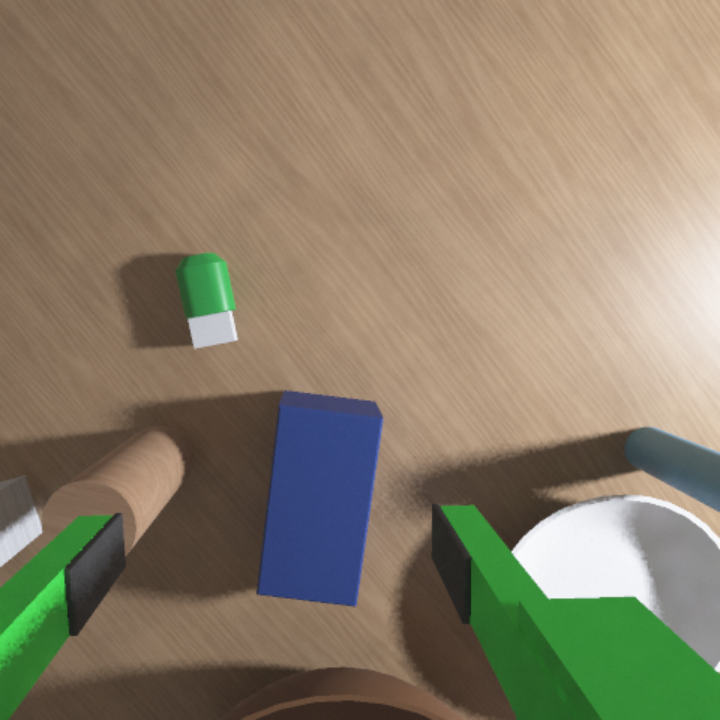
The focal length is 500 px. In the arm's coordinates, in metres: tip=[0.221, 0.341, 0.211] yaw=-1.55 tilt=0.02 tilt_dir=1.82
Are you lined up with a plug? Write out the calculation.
Plug: pixel (207, 299)
Where the gripper would land: (300, 421)
Offset right in the picture ≈ -0.048 m
Offset up in the picture ≈ 0.061 m
Picture right, in the arm's axes = (cos(yaw), sin(yaw)) = (cos(-1.55), sin(-1.55)) = (0.021, -1.000)
Picture up, in the arm's axes = (-sin(yaw), cos(yaw)) = (1.000, 0.021)
Move = offset right × picture right + offset up × picture up = -0.048 × (0.021, -1.000) + 0.061 × (1.000, 0.021) = (0.060, 0.049) m
Target = tip + move = (0.221, 0.341) + (0.060, 0.049) = (0.281, 0.390) m
Distance to move = √(0.060² + 0.049²) = 0.077 m
Lined up (within 0.02 m)? 0.077 ≥ 0.02, so no
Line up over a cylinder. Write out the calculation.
Cylinder: pixel (125, 485)
Where the gripper would land: (300, 421)
Offset right in the picture ≈ -0.072 m
Offset up in the picture ≈ -0.016 m
Picture right, in the arm's axes = (cos(yaw), sin(yaw)) = (cos(-1.55), sin(-1.55)) = (0.021, -1.000)
Picture up, in the arm's axes = (-sin(yaw), cos(yaw)) = (1.000, 0.021)
Move = offset right × picture right + offset up × picture up = -0.072 × (0.021, -1.000) + (-0.016) × (1.000, 0.021) = (-0.018, 0.072) m
Target = tip + move = (0.221, 0.341) + (-0.018, 0.072) = (0.203, 0.413) m
Distance to move = √((-0.018)² + 0.072²) = 0.074 m
Lined up before the move (within 0.02 m)? 0.074 ≥ 0.02, so no
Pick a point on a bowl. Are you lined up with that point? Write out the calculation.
Bowl: pixel (641, 566)
Where the gripper would land: (300, 421)
Offset right in the picture ≈ 0.195 m
Offset up in the picture ≈ -0.101 m
Picture right, in the arm's axes = (cos(yaw), sin(yaw)) = (cos(-1.55), sin(-1.55)) = (0.021, -1.000)
Picture up, in the arm's axes = (-sin(yaw), cos(yaw)) = (1.000, 0.021)
Move = offset right × picture right + offset up × picture up = 0.195 × (0.021, -1.000) + (-0.101) × (1.000, 0.021) = (-0.097, -0.197) m
Target = tip + move = (0.221, 0.341) + (-0.097, -0.197) = (0.124, 0.144) m
Distance to move = √((-0.097)² + (-0.197)²) = 0.220 m
Lined up (within 0.02 m)? 0.220 ≥ 0.02, so no
